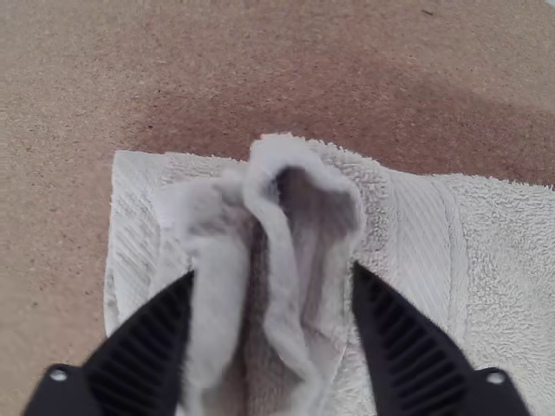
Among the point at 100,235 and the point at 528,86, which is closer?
the point at 100,235

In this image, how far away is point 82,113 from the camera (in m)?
0.174

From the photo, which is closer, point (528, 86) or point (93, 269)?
point (93, 269)

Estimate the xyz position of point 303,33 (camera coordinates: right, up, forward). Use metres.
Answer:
(0.008, 0.077, 0.185)

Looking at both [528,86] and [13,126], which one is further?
[528,86]

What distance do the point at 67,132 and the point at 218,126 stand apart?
0.206 feet

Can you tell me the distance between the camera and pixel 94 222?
17.2 centimetres

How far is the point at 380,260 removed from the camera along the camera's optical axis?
17.3cm

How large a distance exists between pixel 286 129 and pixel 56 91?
0.323 ft

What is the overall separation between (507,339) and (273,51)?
159 millimetres

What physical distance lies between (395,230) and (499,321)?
0.066 m

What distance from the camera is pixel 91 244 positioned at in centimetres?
17.2

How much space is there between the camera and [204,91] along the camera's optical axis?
18.0 centimetres

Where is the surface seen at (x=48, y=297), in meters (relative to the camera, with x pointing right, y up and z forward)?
(-0.094, -0.032, 0.169)

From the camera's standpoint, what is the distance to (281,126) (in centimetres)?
18.2

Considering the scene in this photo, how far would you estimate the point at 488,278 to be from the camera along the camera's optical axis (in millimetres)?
184

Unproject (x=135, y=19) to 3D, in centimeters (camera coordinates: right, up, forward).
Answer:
(-6.3, 8.5, 17.8)

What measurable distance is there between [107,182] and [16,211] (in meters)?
0.044

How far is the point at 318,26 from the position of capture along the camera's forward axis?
0.186 metres

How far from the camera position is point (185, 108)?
0.178 m

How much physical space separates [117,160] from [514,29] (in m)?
0.199
